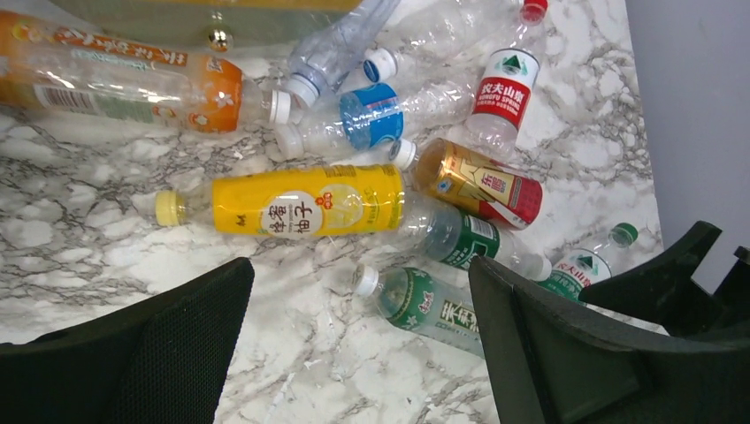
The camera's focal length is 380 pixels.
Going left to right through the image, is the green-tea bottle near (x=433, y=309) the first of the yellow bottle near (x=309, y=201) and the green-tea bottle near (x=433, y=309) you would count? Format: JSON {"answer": "no"}
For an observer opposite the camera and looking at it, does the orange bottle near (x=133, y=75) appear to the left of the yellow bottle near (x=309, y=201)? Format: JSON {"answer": "no"}
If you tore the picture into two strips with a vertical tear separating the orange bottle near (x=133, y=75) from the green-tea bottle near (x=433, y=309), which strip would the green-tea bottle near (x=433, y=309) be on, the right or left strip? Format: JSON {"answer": "right"}
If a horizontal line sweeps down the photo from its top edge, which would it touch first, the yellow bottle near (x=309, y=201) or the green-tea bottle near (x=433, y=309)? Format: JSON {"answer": "the yellow bottle"}
